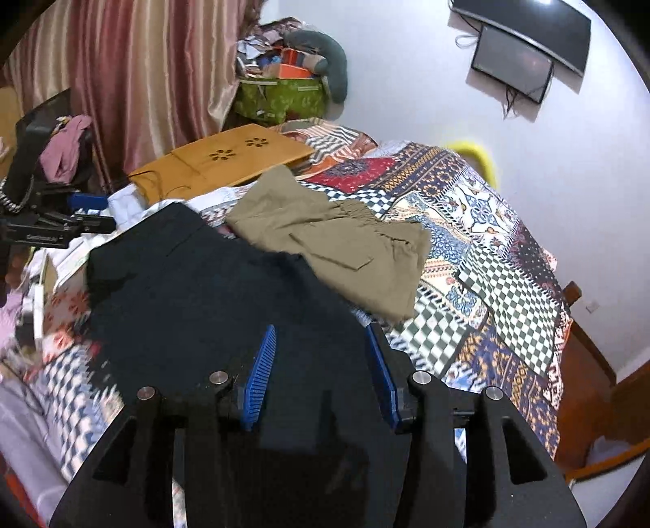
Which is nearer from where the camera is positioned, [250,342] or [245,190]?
[250,342]

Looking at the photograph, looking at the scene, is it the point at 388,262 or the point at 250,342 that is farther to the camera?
the point at 388,262

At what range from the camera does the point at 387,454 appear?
16.5cm

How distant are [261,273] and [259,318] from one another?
6.5 cm

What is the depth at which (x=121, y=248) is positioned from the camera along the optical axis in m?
0.282

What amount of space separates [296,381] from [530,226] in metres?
1.529

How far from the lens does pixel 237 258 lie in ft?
0.998

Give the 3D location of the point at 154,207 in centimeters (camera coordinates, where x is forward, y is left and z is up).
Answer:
(43.8, 34.4, 13.2)

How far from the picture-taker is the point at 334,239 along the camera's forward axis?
337 millimetres

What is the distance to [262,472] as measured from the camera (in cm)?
14.5

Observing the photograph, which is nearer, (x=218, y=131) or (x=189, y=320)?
(x=189, y=320)

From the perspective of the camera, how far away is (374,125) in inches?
54.46

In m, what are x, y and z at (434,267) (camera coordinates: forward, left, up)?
(0.355, -0.180, 0.004)

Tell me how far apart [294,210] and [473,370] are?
0.349m

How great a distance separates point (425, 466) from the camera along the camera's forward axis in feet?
0.131

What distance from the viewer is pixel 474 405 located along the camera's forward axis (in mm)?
61

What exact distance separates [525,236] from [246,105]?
1673 millimetres
